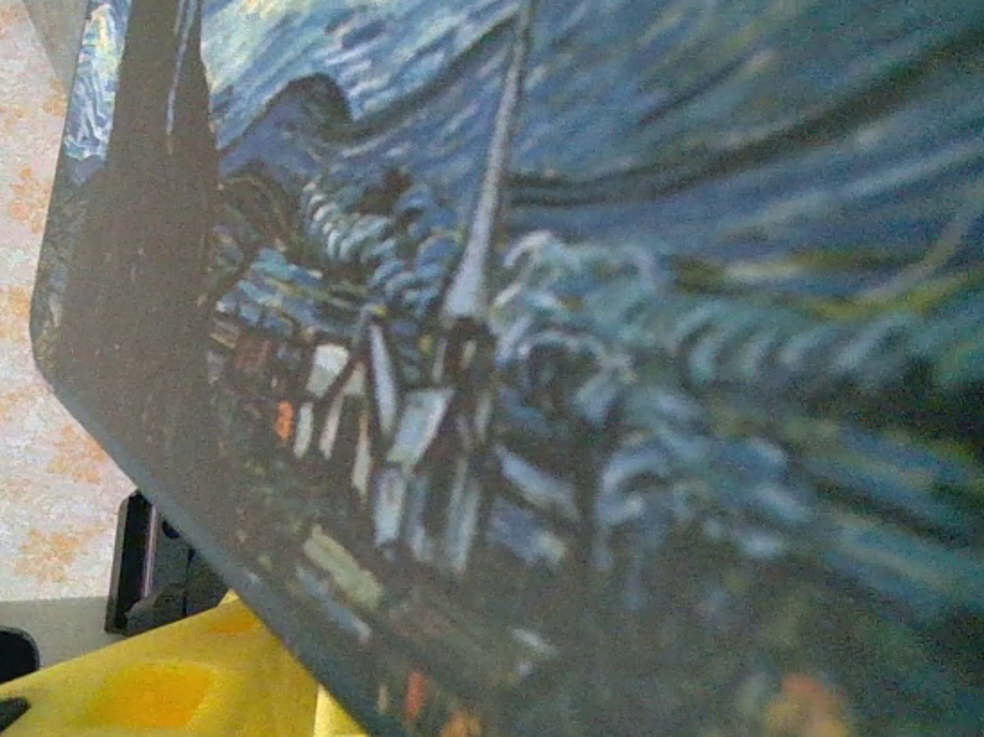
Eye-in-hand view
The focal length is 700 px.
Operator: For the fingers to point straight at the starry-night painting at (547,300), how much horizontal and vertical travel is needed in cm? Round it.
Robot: right: 1 / up: 5
